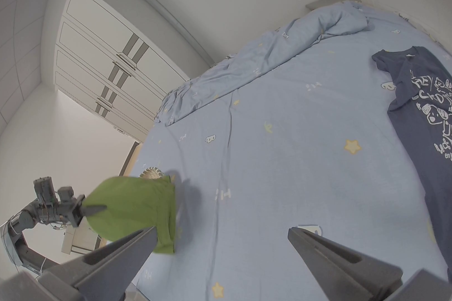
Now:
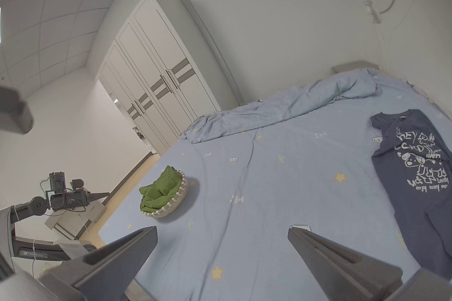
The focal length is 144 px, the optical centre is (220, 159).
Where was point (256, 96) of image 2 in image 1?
[226, 54]
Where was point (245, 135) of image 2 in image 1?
[220, 103]
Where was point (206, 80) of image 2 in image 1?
[164, 51]
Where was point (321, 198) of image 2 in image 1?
[331, 181]
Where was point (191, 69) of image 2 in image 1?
[143, 44]
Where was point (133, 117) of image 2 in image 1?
[103, 115]
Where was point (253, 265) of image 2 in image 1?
[255, 280]
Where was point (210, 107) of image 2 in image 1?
[177, 79]
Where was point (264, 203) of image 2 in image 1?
[256, 196]
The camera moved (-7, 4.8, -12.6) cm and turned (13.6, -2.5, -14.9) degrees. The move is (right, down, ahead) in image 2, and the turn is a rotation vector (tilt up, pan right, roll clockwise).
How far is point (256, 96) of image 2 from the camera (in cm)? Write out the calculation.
In image 1: (226, 54)
Lens distortion: too large to triangulate
Depth by eye ≈ 174.1 cm
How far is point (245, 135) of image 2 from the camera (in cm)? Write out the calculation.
In image 1: (220, 103)
Lens distortion: small
With the camera's turn undone = (220, 103) rotated by (-13.6, 2.5, 14.9) degrees = (235, 142)
Parallax in x = 235 - 245 = -10 px
Pixels from centre = 235 - 220 = 15 px
Depth = (focal length × move right - pixels from centre × move ahead) / parallax = (144 × (-7) - 15 × (-12.6)) / (-10) = (-1008 - (-189)) / (-10) = -819 / (-10) = 81.9 cm
